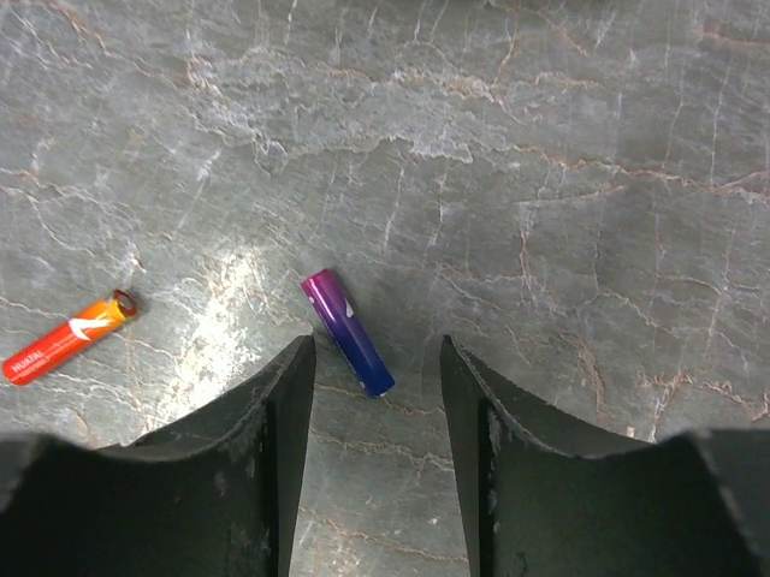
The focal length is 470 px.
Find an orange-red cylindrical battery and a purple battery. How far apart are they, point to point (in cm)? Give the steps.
Orange-red cylindrical battery: at (105, 315), depth ~ 14.4 cm
Purple battery: at (321, 289), depth ~ 14.5 cm
Offset across the image ~ 6.7 cm
Depth offset = 14.5 - 14.4 = 0.1 cm
Total distance = sqrt(offset across the image**2 + depth offset**2) = sqrt(6.7**2 + 0.1**2) = 6.7 cm
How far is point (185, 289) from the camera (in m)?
0.15
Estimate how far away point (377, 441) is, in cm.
15.5
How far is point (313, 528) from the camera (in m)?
0.16
